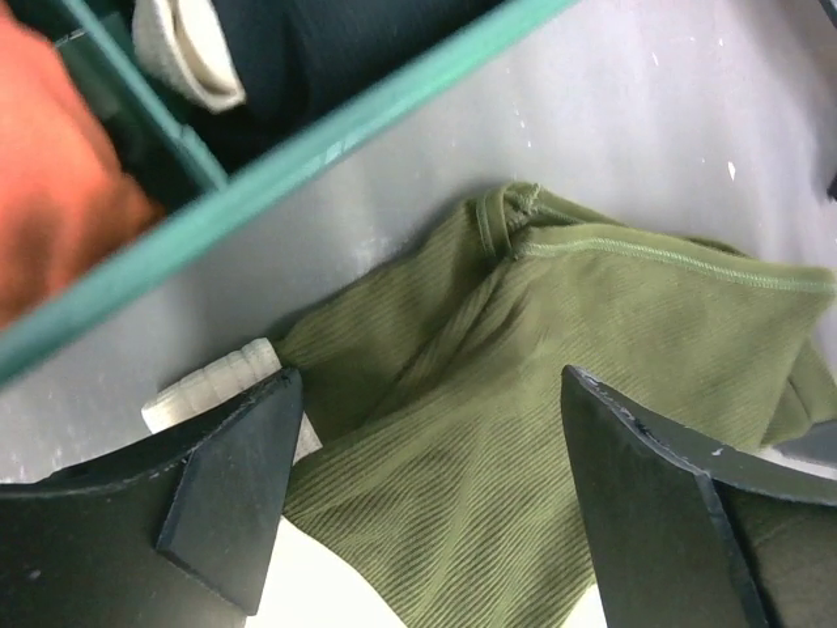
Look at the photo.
> Direction to move the orange cloth near (x=71, y=208) so it's aligned with the gripper (right/left, image frame)?
right
> When the olive-green ribbed cloth underwear near (x=437, y=487) is moved over to the orange cloth near (x=71, y=208), does it end up farther from the camera or closer to it?
closer
> The olive-green ribbed cloth underwear near (x=437, y=487) doesn't move. Which direction in the frame, up or down, does the orange cloth near (x=71, y=208) have to travel to reach it?
down
